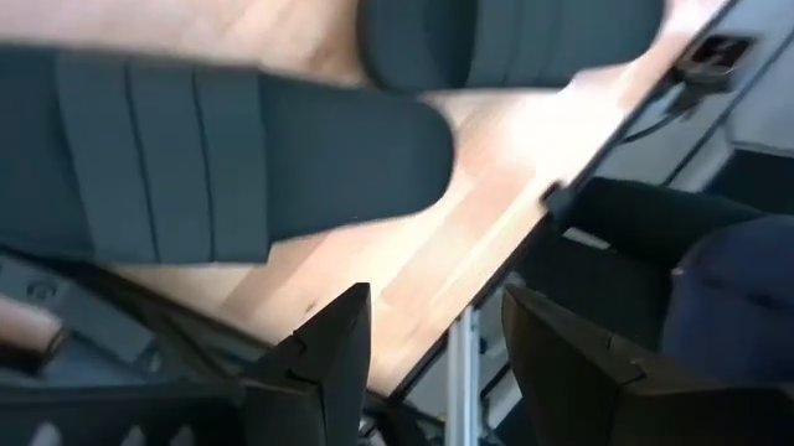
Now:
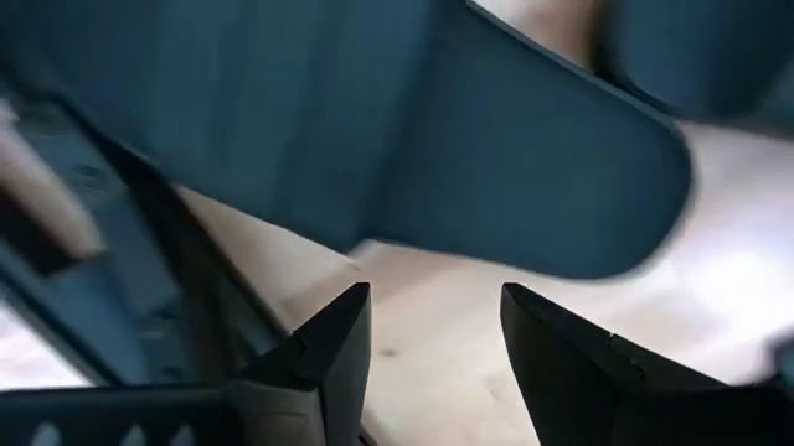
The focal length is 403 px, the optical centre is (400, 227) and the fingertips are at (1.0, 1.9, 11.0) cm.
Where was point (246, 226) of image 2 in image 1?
[168, 268]
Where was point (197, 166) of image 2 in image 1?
[136, 249]
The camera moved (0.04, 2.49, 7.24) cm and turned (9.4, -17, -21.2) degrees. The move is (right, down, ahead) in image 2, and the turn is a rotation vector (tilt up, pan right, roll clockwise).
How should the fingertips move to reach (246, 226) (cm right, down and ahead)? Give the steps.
Match in image 1: (168, 268)
Lens distortion: small
Corrected for the turn = (168, 268) rotated by (-9.4, 17, 21.2) degrees = (293, 268)
Parallax in x = 293 − 246 = 47 px
Pixels from centre = 293 − 400 = -107 px
Depth = (focal length × move right − pixels from centre × move ahead) / parallax = (403 × 0.04 − (-107) × 7.24) / 47 = (16.12 − (-774.68)) / 47 = 790.8 / 47 = 16.8 cm
Right of the camera = (x − centre x) × depth / focal length = (246 − 400) × 16.8 / 403 = -6.4 cm
Down from the camera = (y − centre y) × depth / focal length = (226 − 227) × 16.8 / 403 = 0.0 cm
Offset = (right, down, depth) − fingertips = (-6.4, 0.0, 16.8) − (1.0, 1.9, 11.0) = (-7.4, -1.9, 5.8) cm
Would closing now pinch that exact spot? no
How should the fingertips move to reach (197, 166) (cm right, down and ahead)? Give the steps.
Match in image 1: (136, 249)
Lens distortion: small
Corrected for the turn = (136, 249) rotated by (-9.4, 17, 21.2) degrees = (277, 243)
Parallax in x = 277 − 197 = 80 px
Pixels from centre = 277 − 400 = -123 px
Depth = (focal length × move right − pixels from centre × move ahead) / parallax = (403 × 0.04 − (-123) × 7.24) / 80 = (16.12 − (-890.52)) / 80 = 906.64 / 80 = 11.3 cm
Right of the camera = (x − centre x) × depth / focal length = (197 − 400) × 11.3 / 403 = -5.7 cm
Down from the camera = (y − centre y) × depth / focal length = (166 − 227) × 11.3 / 403 = -1.7 cm
Offset = (right, down, depth) − fingertips = (-5.7, -1.7, 11.3) − (1.0, 1.9, 11.0) = (-6.7, -3.6, 0.3) cm
Would closing now pinch that exact spot? no
